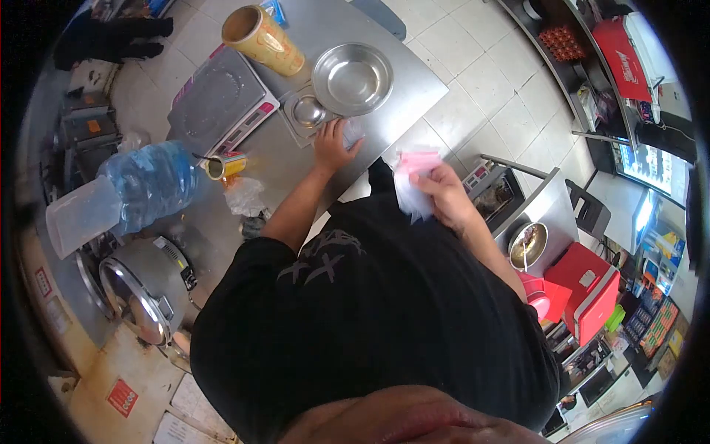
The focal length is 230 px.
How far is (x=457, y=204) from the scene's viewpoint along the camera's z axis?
13.62 inches

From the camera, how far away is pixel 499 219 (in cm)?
127.9

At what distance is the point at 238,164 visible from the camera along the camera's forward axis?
2.012 ft

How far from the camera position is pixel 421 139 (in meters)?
1.39

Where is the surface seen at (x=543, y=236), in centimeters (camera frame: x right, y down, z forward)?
(82.3, 7.9, 75.8)

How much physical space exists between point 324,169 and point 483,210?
3.466 feet

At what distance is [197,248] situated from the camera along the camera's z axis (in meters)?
0.83

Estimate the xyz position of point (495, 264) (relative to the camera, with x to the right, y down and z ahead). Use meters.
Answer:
(0.255, 0.083, 0.359)

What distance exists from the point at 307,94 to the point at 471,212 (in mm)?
572

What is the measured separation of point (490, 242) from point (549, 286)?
78.2cm

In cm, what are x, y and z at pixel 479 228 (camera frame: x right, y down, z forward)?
(21.6, 1.7, 36.3)

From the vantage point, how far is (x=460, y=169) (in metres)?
1.43

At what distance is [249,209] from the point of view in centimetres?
69.7

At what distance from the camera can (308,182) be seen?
556 mm

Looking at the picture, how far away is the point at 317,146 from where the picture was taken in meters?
0.58
